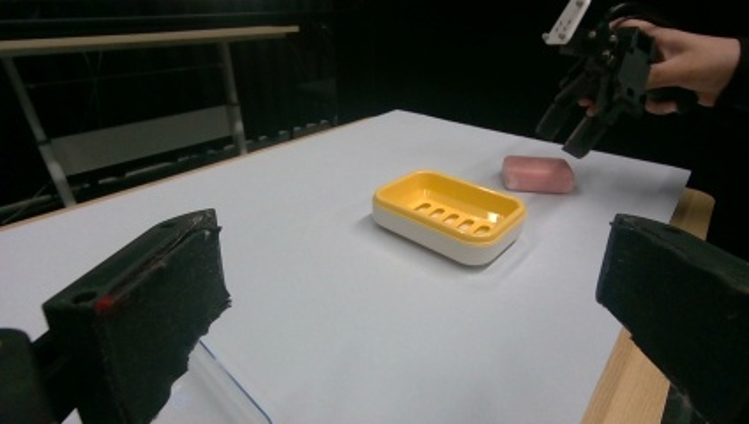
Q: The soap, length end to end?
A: 7.9 centimeters
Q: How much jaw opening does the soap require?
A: 4.4 centimeters
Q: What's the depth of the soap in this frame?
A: 44.6 centimeters
